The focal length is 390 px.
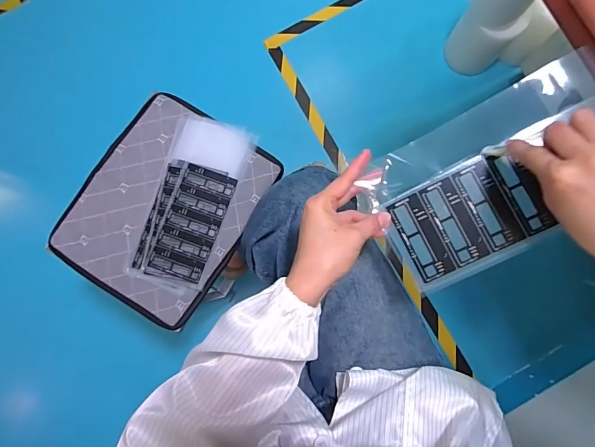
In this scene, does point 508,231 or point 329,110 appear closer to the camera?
point 508,231

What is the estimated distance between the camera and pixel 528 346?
1005 mm

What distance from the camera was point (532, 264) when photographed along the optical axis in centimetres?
99.5

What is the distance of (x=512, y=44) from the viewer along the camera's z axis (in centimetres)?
94.2

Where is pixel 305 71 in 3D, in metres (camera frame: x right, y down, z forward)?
(0.024, -0.449, 1.144)

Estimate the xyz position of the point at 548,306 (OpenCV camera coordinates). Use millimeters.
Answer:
(630, 206, 982)

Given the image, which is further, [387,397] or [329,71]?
[329,71]

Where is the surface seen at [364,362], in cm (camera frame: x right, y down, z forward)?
(8.0, 16.6, 47.4)

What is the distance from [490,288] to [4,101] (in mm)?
1688

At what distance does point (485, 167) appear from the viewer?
0.388 m

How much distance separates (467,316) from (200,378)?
0.877m

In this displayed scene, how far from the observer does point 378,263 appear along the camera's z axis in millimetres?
494

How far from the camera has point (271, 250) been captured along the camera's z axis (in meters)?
0.505

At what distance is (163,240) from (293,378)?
1.164 ft

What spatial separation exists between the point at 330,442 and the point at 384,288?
18.1cm

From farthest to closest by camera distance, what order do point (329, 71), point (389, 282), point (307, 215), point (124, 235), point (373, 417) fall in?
point (329, 71), point (124, 235), point (389, 282), point (373, 417), point (307, 215)

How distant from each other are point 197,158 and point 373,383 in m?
0.434

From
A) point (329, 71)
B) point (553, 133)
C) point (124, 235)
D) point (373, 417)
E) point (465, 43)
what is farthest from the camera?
point (329, 71)

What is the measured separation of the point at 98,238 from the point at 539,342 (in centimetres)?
103.7

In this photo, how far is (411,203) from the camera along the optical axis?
0.402 m

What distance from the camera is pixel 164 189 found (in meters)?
0.644

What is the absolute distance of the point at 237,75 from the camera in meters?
2.124
